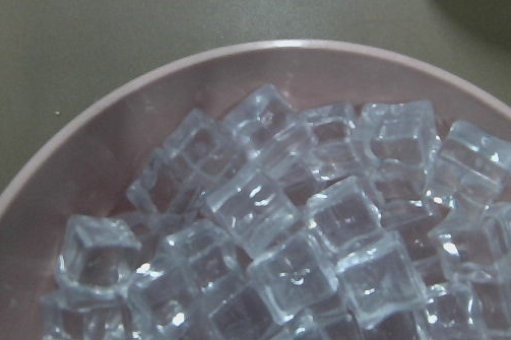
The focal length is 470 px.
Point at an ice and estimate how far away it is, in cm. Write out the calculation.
Pixel: (293, 276)
Edge pixels: (262, 295), (326, 257)
Size in pixels = sqrt((326 - 262)**2 + (295 - 257)**2) = 74 px
Physical size ~ 2.5 cm
Distance from the camera = focal length * physical size / size in pixels = 470 * 2.5 / 74 = 15.9 cm
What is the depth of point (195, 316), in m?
0.158
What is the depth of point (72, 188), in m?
0.150
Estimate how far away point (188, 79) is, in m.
0.150
